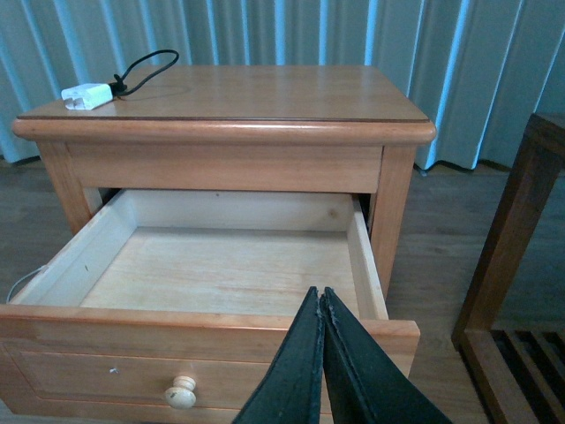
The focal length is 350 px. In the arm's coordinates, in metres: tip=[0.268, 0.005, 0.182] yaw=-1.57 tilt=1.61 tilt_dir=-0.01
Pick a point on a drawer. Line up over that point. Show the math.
Drawer: at (213, 339)
Spot straight below the gripper: below the image
Offset right in the image ~ -0.067 m
Offset up in the image ~ 0.118 m
Image right, in the arm's axes = (cos(yaw), sin(yaw)) = (cos(-1.57), sin(-1.57)) = (0.001, -1.000)
Image up, in the arm's axes = (-sin(yaw), cos(yaw)) = (1.000, 0.001)
Move = offset right * image right + offset up * image up = -0.067 * (0.001, -1.000) + 0.118 * (1.000, 0.001) = (0.118, 0.067) m
Target = tip + move = (0.268, 0.005) + (0.118, 0.067) = (0.386, 0.072) m
Distance to move = sqrt(0.118**2 + 0.067**2) = 0.136 m
Lined up already (within 0.02 m)? 0.136 >= 0.02, so no
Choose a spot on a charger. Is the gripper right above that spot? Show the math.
Charger: at (86, 94)
Spot straight below the gripper: below the image
Offset right in the image ~ -0.244 m
Offset up in the image ~ 0.360 m
Image right, in the arm's axes = (cos(yaw), sin(yaw)) = (cos(-1.57), sin(-1.57)) = (0.001, -1.000)
Image up, in the arm's axes = (-sin(yaw), cos(yaw)) = (1.000, 0.001)
Move = offset right * image right + offset up * image up = -0.244 * (0.001, -1.000) + 0.360 * (1.000, 0.001) = (0.360, 0.244) m
Target = tip + move = (0.268, 0.005) + (0.360, 0.244) = (0.628, 0.249) m
Distance to move = sqrt(0.360**2 + 0.244**2) = 0.435 m
Lined up (within 0.02 m)? 0.435 >= 0.02, so no
